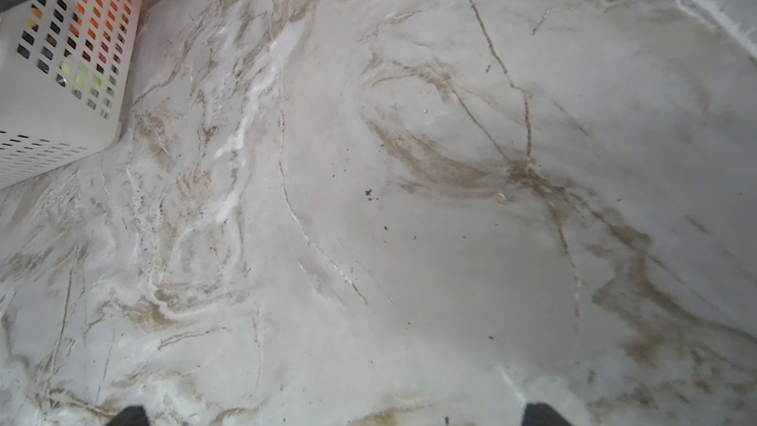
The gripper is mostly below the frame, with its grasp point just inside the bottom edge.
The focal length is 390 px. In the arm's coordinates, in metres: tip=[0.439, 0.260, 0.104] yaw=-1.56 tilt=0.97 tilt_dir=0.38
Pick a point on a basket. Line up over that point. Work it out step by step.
Basket: pixel (37, 113)
Going straight down, the gripper lands at: (425, 407)
Error right in the image ~ -0.239 m
Error up in the image ~ 0.175 m
Image right, in the arm's axes = (cos(yaw), sin(yaw)) = (cos(-1.56), sin(-1.56)) = (0.011, -1.000)
Image up, in the arm's axes = (-sin(yaw), cos(yaw)) = (1.000, 0.011)
Move = error right * image right + error up * image up = -0.239 * (0.011, -1.000) + 0.175 * (1.000, 0.011) = (0.172, 0.241) m
New position = tip + move = (0.439, 0.260) + (0.172, 0.241) = (0.611, 0.501) m
Length of the move = sqrt(0.172**2 + 0.241**2) = 0.296 m
Lined up before moving (within 0.02 m)? 0.296 >= 0.02, so no
